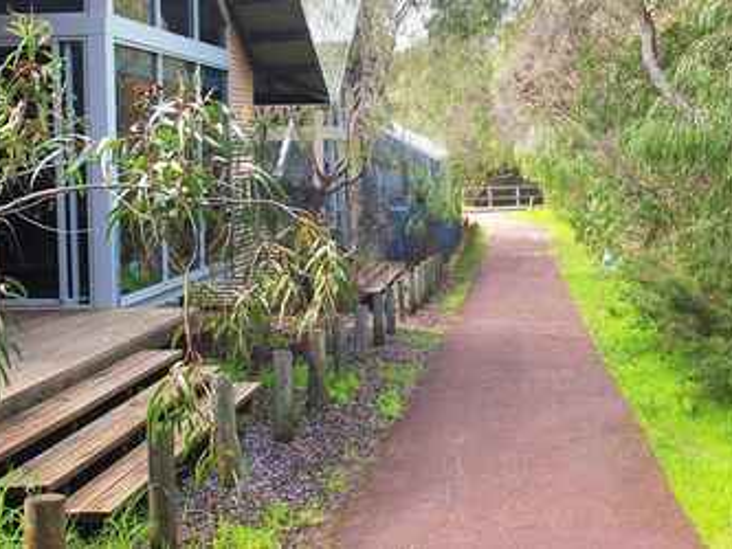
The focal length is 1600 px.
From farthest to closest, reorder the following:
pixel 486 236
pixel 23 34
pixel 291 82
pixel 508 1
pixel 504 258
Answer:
pixel 486 236, pixel 504 258, pixel 508 1, pixel 291 82, pixel 23 34

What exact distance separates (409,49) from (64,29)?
14333mm

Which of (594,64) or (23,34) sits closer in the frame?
(23,34)

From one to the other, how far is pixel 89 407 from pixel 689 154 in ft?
13.8

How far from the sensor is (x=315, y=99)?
53.5 feet

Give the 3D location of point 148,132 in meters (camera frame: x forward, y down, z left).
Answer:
(5.09, -0.44, 0.68)

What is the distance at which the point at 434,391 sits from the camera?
39.0 feet

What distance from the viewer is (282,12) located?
46.3 ft

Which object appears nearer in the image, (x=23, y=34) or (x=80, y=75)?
(x=23, y=34)

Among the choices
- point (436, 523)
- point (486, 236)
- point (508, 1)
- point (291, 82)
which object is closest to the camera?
point (436, 523)

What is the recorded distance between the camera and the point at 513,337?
52.2ft

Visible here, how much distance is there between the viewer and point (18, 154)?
5290mm

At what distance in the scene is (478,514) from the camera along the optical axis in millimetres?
7443

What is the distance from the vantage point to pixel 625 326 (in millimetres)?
16362

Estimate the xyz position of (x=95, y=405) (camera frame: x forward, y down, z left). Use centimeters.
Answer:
(767, 62, 127)

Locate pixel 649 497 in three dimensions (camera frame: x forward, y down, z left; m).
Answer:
(7.82, 1.10, -1.39)

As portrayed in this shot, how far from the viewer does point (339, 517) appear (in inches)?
296

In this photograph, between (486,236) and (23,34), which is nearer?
(23,34)

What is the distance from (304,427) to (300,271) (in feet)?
14.7

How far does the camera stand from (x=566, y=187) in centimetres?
1536

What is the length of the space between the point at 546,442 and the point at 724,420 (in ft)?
4.78

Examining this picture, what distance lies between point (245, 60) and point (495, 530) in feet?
29.7

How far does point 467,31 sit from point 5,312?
14.3 metres
